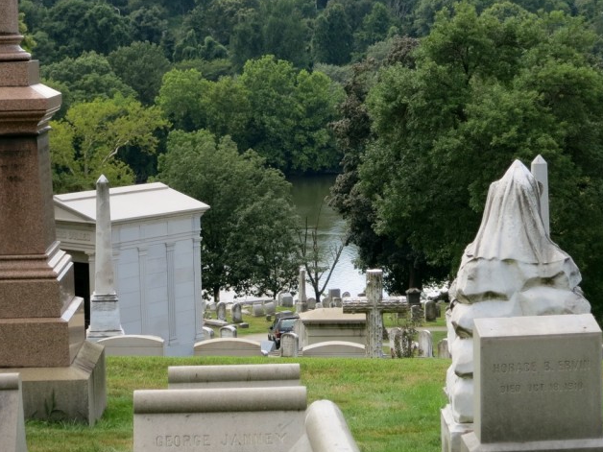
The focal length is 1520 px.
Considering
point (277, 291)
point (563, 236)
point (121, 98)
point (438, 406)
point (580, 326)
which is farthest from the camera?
point (121, 98)

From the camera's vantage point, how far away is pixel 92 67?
257 feet

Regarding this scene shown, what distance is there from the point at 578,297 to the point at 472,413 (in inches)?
47.6

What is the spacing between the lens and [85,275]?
28.7 meters

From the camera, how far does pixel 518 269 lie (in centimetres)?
1012

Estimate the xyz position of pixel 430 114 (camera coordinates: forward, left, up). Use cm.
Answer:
(3497, -297, 256)

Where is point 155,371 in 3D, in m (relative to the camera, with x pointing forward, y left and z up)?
(15.36, 1.47, -1.46)

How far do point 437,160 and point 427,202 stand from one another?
1.14 metres

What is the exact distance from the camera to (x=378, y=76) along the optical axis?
41261mm

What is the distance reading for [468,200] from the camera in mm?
34340

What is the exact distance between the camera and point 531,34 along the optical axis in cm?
3681

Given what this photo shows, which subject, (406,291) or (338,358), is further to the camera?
(406,291)

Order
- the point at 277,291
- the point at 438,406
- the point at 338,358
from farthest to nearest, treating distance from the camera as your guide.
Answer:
1. the point at 277,291
2. the point at 338,358
3. the point at 438,406

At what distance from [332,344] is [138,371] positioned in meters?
6.70

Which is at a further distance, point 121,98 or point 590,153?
point 121,98

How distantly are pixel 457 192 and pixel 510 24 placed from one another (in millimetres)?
5060

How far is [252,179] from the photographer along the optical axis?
4890 cm

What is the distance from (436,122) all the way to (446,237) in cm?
266

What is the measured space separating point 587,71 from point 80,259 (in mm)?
13025

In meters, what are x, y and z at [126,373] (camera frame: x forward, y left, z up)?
(15.20, 1.74, -1.47)

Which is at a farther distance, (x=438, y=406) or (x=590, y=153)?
(x=590, y=153)

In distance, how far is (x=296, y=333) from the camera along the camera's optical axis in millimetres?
29163

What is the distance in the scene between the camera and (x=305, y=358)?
59.1ft
